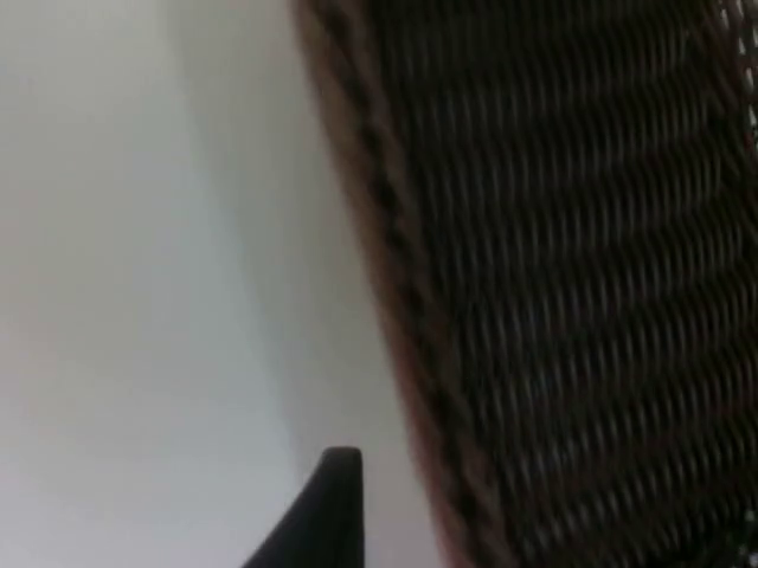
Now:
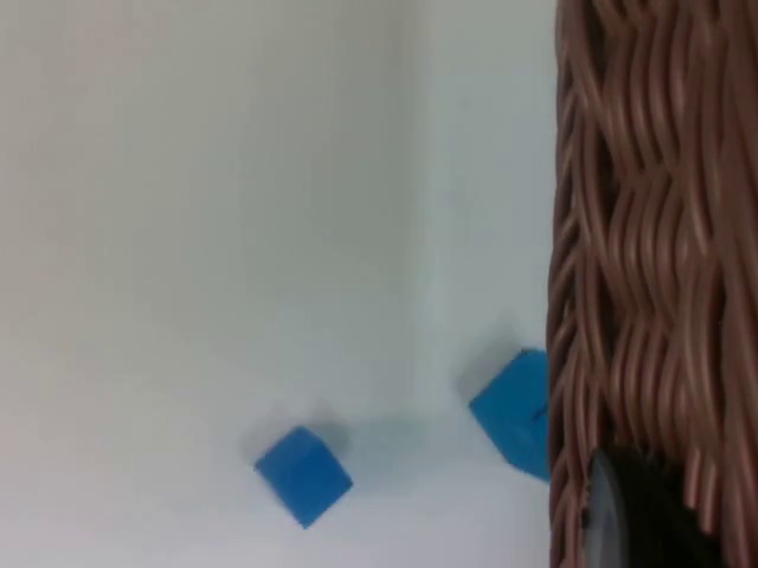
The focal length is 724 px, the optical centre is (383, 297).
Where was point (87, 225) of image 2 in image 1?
out of view
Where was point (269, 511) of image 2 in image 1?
out of view
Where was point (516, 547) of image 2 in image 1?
out of view
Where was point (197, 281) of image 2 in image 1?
out of view
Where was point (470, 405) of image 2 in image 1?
out of view
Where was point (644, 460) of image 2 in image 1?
on the gripper
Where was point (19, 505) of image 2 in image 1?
out of view
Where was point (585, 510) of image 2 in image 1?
on the gripper
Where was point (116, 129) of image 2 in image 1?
out of view
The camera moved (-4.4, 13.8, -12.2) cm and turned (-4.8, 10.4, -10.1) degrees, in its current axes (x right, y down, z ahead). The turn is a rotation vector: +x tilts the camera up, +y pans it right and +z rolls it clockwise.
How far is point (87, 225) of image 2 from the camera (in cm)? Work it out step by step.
Match in image 1: out of view, so can't triangulate
Estimated depth: about 30.3 cm
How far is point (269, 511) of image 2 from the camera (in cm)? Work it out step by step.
Match in image 1: out of view, so can't triangulate
Estimated depth: about 34.8 cm
